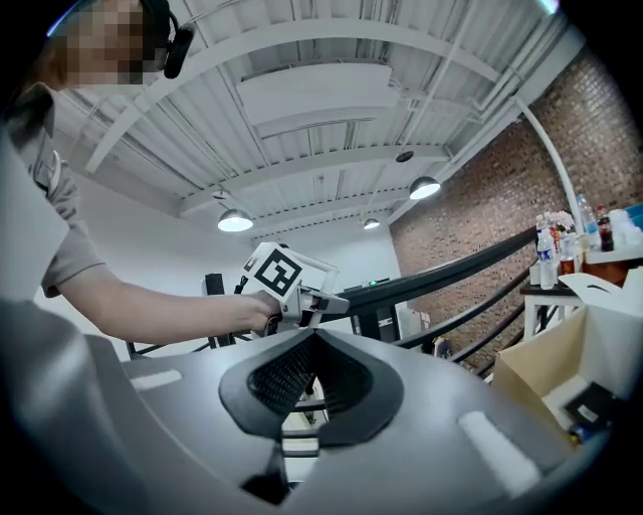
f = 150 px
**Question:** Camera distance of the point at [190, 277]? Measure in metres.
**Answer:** 2.5 m.

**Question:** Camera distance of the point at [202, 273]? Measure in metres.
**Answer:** 2.9 m.

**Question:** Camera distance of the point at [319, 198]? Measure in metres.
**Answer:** 4.1 m.

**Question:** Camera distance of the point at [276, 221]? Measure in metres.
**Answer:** 4.4 m.

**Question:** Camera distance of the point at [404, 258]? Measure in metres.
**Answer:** 5.4 m.

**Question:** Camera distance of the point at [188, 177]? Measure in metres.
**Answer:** 2.0 m.

